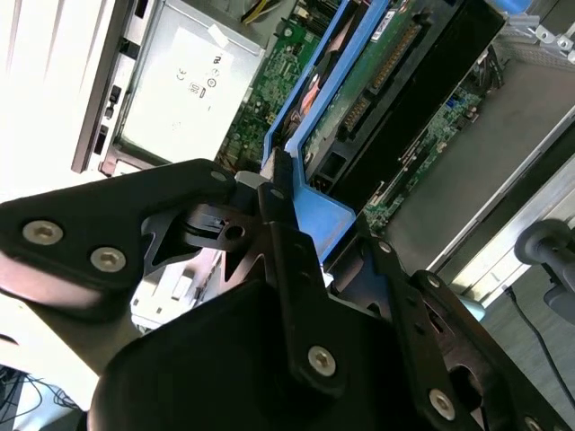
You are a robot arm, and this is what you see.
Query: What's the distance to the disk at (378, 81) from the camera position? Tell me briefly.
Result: It's 125mm away.
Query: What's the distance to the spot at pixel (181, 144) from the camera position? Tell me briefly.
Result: It's 295mm away.
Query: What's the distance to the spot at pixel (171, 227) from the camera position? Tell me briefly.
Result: It's 100mm away.
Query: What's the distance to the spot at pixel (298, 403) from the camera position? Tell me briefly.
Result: It's 61mm away.
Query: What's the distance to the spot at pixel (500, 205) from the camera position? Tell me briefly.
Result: It's 314mm away.
